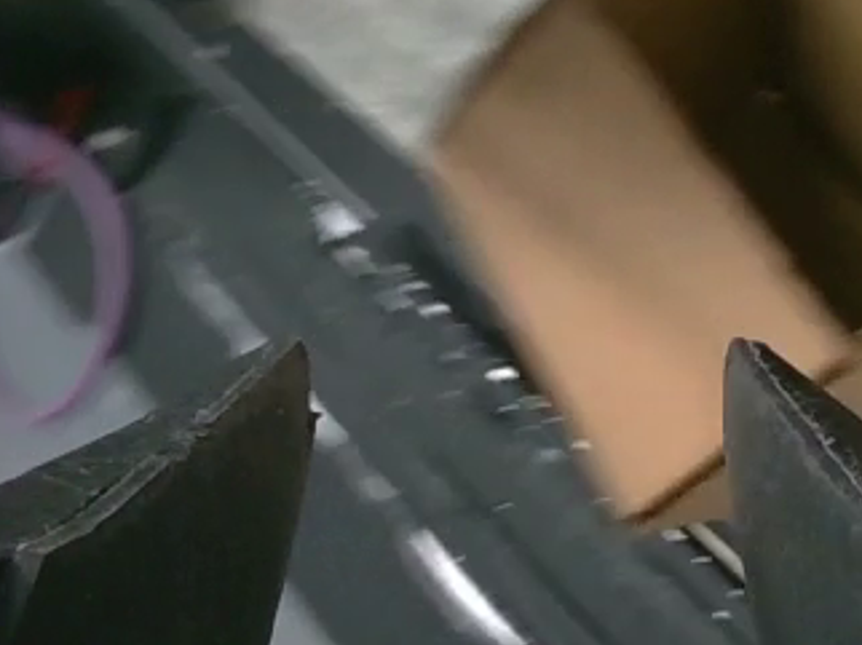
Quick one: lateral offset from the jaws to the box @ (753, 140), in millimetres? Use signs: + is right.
64
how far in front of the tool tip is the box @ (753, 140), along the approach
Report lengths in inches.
5.4
